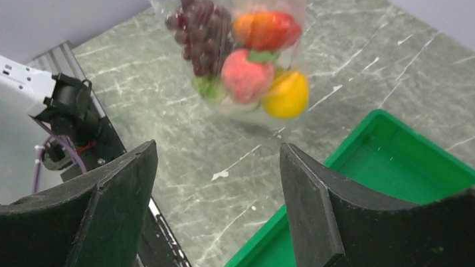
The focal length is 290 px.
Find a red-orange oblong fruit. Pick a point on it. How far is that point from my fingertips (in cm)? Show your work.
Where the fingertips would meet: at (218, 148), depth ≈ 14.9 cm
Red-orange oblong fruit: at (266, 28), depth ≈ 36.5 cm
Forward = object depth − fingertip depth = 36.5 − 14.9 = 21.6 cm
Right of the fingertips ≈ 5.3 cm
Down from the fingertips ≈ -12.4 cm
Distance = √(forward² + right² + down²) = √(21.6² + 5.3² + (-12.4)²) = 25.5 cm
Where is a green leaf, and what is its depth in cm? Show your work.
Location: (264, 56)
Edge pixels: (248, 56), (278, 57)
Apparent size = √((278 − 248)² + (57 − 56)²) = 30 px
True size ≈ 4.1 cm
Distance = focal length × true size / apparent size = 290 × 4.1 / 30 = 39.6 cm
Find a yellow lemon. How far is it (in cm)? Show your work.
Location: (286, 95)
Edge pixels: (277, 118), (298, 72)
Apparent size = √((298 − 277)² + (118 − 72)²) = 51 px
True size ≈ 7.4 cm
Distance = focal length × true size / apparent size = 290 × 7.4 / 51 = 42.1 cm
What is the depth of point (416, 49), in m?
0.622
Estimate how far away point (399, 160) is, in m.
0.503
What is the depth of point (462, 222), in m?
0.037
